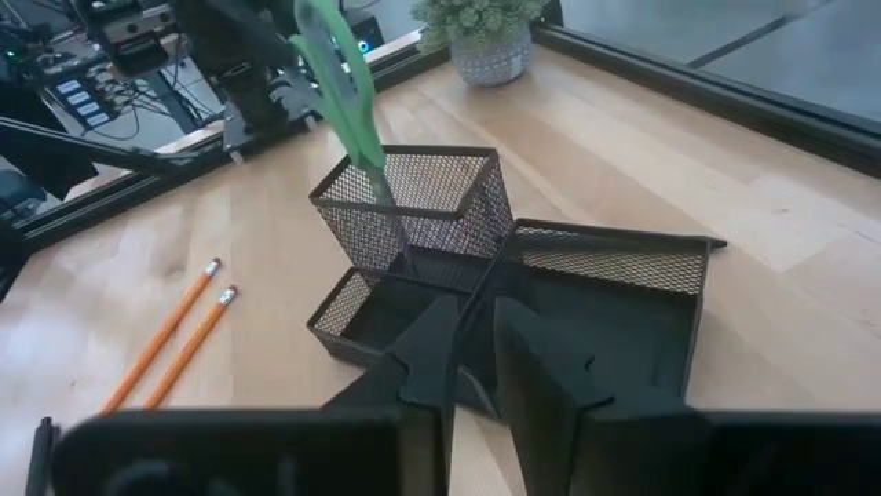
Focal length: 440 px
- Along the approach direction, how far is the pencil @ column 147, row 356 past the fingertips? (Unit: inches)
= 8
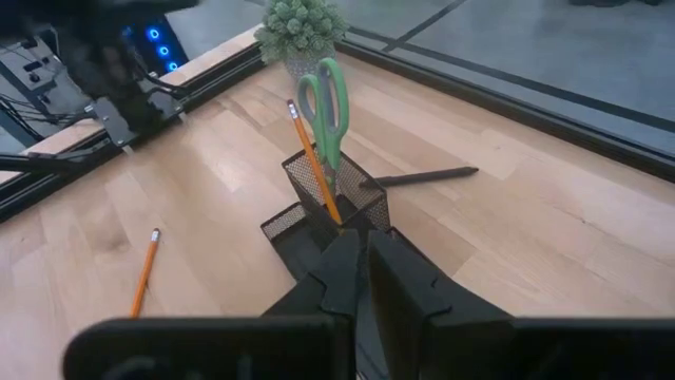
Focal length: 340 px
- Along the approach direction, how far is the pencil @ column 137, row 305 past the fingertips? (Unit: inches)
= 9
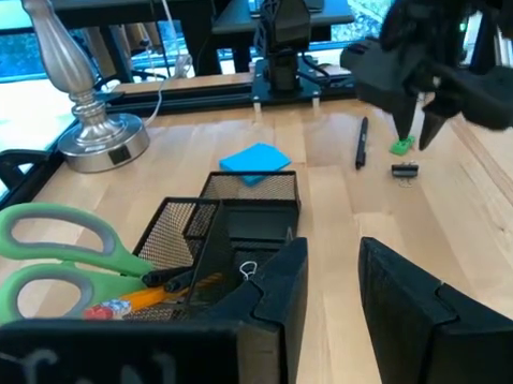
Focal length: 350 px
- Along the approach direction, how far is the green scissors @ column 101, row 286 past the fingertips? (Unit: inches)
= 3
